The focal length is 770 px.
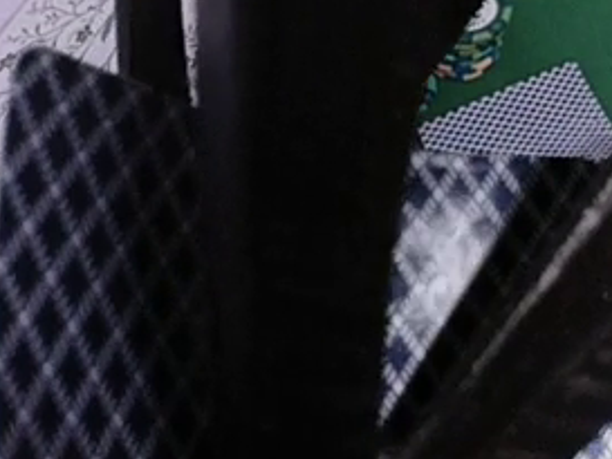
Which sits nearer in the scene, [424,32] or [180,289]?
[424,32]

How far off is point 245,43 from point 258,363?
2.0 cm

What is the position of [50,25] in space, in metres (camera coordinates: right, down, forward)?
(-0.197, -0.152, 0.548)

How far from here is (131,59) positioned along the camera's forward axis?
4.13 inches

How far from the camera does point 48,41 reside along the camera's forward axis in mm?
540

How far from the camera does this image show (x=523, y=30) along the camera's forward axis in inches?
14.85

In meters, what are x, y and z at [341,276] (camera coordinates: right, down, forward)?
(0.002, 0.003, 0.046)

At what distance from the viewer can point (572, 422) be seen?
5.6 cm

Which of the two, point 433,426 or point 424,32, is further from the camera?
point 433,426

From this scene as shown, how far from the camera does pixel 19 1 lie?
1.910 ft

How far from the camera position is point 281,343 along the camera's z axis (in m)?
0.047

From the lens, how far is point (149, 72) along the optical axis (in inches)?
4.16

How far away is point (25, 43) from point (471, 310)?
0.555 m

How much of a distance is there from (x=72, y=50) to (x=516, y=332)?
1.697ft

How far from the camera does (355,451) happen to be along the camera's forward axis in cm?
5.2

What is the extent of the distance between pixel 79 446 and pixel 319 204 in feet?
0.090

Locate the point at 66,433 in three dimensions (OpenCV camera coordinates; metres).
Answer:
(-0.018, 0.015, 0.054)

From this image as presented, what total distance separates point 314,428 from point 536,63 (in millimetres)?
347

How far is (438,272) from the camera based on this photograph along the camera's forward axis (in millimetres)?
65
